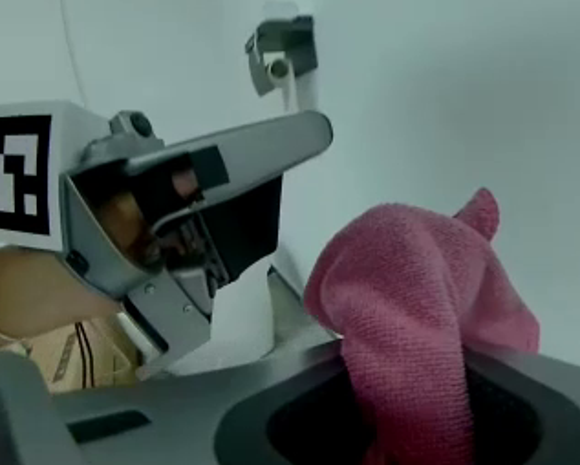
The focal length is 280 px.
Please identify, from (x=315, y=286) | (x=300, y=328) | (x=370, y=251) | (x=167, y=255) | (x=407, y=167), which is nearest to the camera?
(x=370, y=251)

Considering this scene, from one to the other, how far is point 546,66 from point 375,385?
28.0cm

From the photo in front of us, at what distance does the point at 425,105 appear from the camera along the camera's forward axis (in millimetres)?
301

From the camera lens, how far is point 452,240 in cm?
8.7

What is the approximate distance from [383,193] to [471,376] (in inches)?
16.75

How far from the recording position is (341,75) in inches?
18.04

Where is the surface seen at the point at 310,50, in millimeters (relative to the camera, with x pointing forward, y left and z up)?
(517, -16, 372)

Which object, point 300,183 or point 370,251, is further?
point 300,183

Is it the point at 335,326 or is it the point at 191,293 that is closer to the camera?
the point at 335,326

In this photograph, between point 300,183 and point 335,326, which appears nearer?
point 335,326

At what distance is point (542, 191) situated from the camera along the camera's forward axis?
0.191 meters

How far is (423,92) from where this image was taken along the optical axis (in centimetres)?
29.6

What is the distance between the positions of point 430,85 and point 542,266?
26.3 centimetres

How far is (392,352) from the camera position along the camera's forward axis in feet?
0.237

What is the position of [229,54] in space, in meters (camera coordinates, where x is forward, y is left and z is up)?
(1.266, 0.350, 0.836)

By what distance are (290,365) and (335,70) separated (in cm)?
51.8

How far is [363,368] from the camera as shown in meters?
0.077

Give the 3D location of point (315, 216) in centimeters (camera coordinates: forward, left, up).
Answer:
(81.9, -7.2, 4.4)

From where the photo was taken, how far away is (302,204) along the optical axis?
0.886 meters

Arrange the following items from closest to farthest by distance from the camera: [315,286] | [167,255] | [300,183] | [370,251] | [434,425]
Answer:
[434,425] → [370,251] → [315,286] → [167,255] → [300,183]

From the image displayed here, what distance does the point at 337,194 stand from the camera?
0.634 m

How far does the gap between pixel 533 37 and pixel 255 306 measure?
1.164 m

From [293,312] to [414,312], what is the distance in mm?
1406
